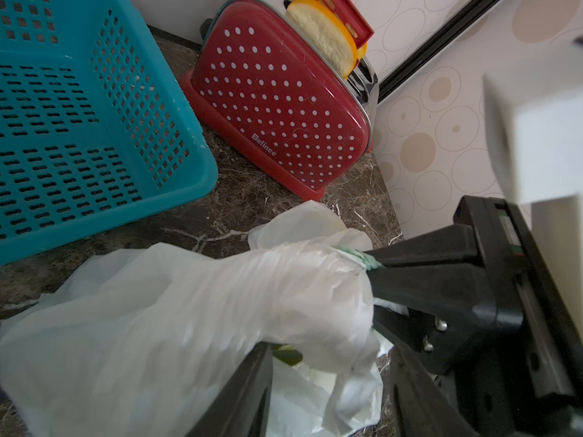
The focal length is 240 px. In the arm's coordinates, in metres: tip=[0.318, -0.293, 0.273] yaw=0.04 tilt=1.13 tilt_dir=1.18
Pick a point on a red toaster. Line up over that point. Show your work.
Red toaster: pixel (269, 106)
Going straight down, the gripper lands at: (328, 356)
Offset right in the picture ≈ 0.016 m, ignoring height (the point only appears left of the landing spot because of the viewpoint)
Offset up in the picture ≈ 0.285 m
Picture right, in the arm's axes = (cos(yaw), sin(yaw)) = (cos(0.04), sin(0.04)) = (0.999, 0.040)
Picture up, in the arm's axes = (-sin(yaw), cos(yaw)) = (-0.040, 0.999)
Move = offset right × picture right + offset up × picture up = 0.016 × (0.999, 0.040) + 0.285 × (-0.040, 0.999) = (0.005, 0.285) m
New position = tip + move = (0.318, -0.293) + (0.005, 0.285) = (0.323, -0.008) m
Length of the move = √(0.005² + 0.285²) = 0.285 m
Lined up to begin with (within 0.02 m)? 0.285 ≥ 0.02, so no
